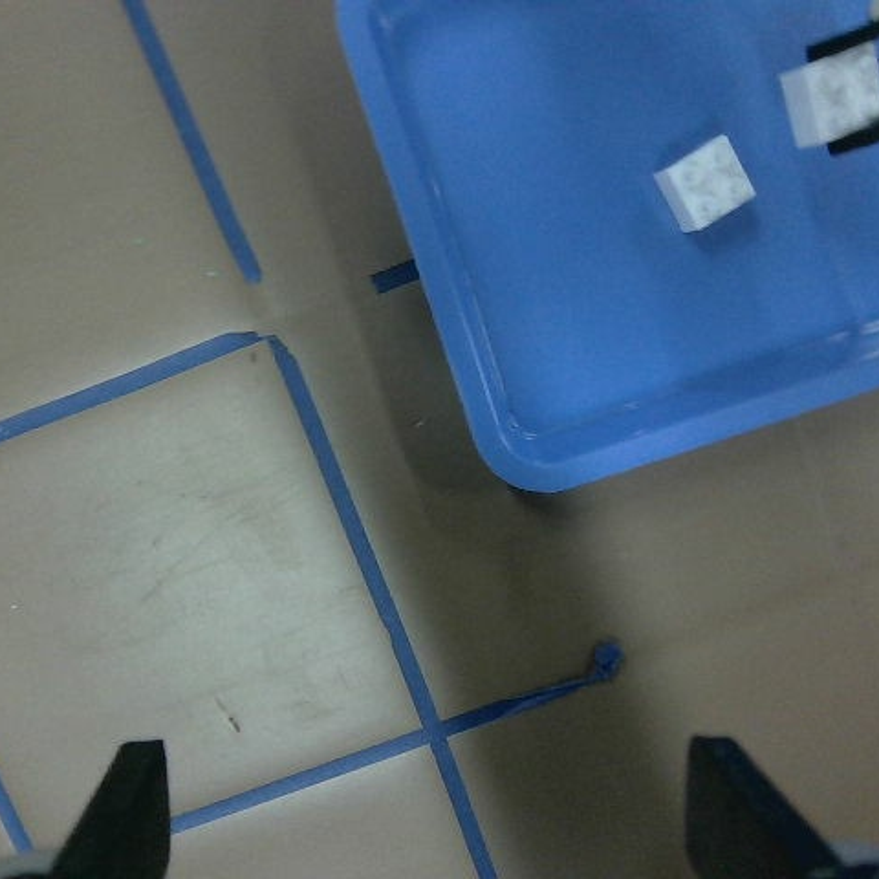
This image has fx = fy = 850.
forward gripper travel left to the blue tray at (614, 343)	28.7 centimeters.
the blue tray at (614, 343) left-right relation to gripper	Right.
